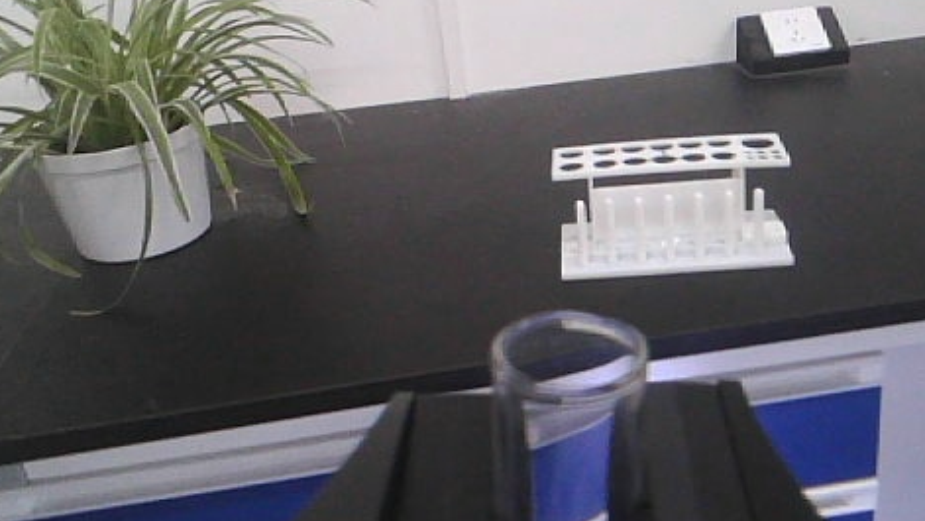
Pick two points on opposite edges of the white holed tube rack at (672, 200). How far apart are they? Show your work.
Physical span ≈ 13.0 cm
Edges: (668, 138), (677, 271)
Apparent span = √((677 − 668)² + (271 − 138)²) = 133 px
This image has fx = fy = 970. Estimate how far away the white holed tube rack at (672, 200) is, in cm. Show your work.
Depth = focal length × physical span ÷ apparent span = 970 × 13.0 ÷ 133 = 94.8 cm
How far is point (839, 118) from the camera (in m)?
1.217
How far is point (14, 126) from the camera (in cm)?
97.7
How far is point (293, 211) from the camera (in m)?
1.095
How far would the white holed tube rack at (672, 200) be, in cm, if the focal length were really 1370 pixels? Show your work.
Depth = focal length × physical span ÷ apparent span = 1370 × 13.0 ÷ 133 = 133.9 cm
